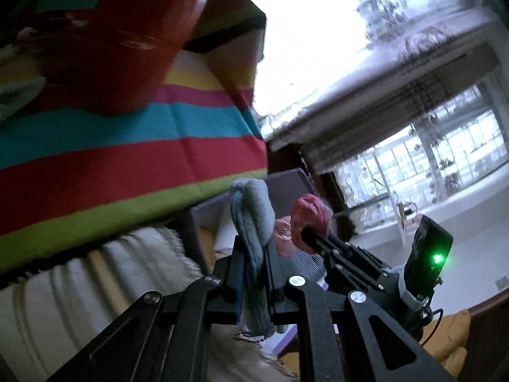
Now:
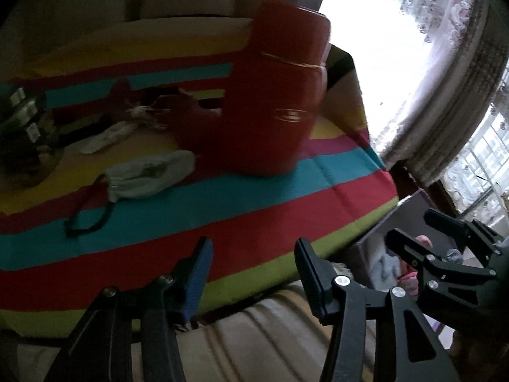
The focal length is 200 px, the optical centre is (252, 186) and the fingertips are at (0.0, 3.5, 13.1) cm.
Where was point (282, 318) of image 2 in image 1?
[78, 285]
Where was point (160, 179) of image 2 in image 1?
[10, 107]
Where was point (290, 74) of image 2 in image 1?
out of view
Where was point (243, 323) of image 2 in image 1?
[43, 285]
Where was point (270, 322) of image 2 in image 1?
[66, 289]
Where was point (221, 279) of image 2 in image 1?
[33, 225]
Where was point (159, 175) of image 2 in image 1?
[13, 103]
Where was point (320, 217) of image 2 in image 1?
[153, 170]
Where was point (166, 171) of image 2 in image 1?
[17, 98]
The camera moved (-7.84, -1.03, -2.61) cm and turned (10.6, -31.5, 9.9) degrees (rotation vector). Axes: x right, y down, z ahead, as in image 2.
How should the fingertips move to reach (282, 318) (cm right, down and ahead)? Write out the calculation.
Same point in image 1: (78, 285)
Lens distortion: too large to triangulate
Depth ≈ 14.9 cm
Right of the camera ≈ 2.6 cm
Down from the camera ≈ 11.7 cm
Offset = (right, down, depth) − fingertips = (2.6, 11.7, 14.9) − (0.0, 3.5, 13.1) = (2.6, 8.2, 1.8) cm
Between the fingers? no
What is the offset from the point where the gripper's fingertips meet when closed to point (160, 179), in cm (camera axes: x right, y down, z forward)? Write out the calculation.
Same point in image 1: (10, 107)
Lens distortion: too large to triangulate
Depth ≈ 23.5 cm
Right of the camera ≈ -11.8 cm
Down from the camera ≈ -0.8 cm
Offset = (right, down, depth) − fingertips = (-11.8, -0.8, 23.5) − (0.0, 3.5, 13.1) = (-11.8, -4.3, 10.4) cm
Between the fingers? no
